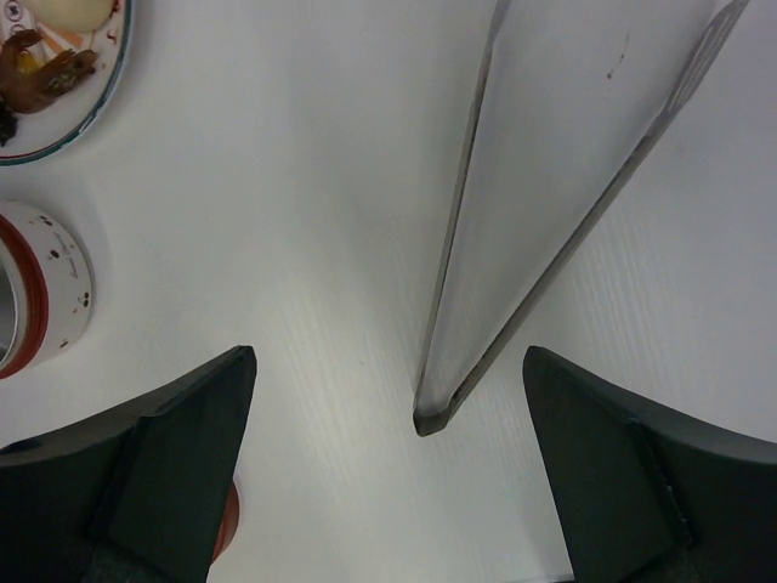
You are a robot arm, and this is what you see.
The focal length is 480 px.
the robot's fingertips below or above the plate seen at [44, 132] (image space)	below
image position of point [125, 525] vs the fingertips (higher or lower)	lower
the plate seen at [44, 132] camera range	296 millimeters
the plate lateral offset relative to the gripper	left by 217 millimeters
